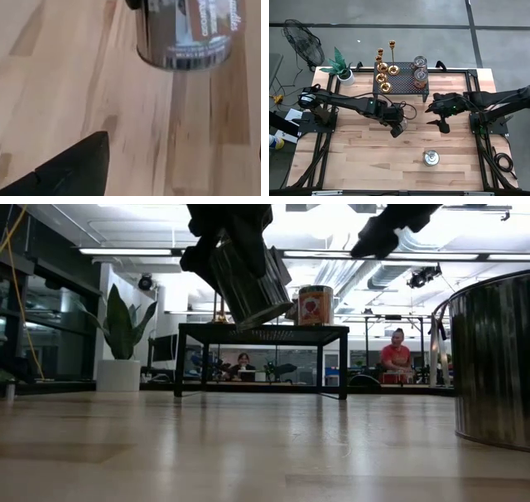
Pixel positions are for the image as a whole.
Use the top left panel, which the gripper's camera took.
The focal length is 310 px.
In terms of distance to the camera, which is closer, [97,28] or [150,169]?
[150,169]

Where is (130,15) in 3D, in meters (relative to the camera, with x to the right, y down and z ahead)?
(0.000, -0.114, 0.424)

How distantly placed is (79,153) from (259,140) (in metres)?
0.279

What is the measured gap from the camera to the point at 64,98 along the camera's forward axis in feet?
1.220

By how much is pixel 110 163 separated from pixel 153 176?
4.8 cm

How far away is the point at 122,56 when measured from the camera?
0.392m

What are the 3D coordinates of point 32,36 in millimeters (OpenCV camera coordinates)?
(-130, -83, 424)

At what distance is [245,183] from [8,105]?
27.9cm

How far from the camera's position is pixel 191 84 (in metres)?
0.361

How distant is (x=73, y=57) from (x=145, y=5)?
0.217 metres

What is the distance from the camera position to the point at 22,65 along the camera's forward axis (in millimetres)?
402

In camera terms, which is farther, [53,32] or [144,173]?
[53,32]

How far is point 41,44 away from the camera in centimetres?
41.6

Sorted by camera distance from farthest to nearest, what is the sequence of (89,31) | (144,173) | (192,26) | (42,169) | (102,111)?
(89,31) → (102,111) → (144,173) → (192,26) → (42,169)

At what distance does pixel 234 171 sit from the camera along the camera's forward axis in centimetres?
30.7

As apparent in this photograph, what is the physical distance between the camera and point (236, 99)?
1.129 feet

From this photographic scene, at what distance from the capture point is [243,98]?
13.53 inches
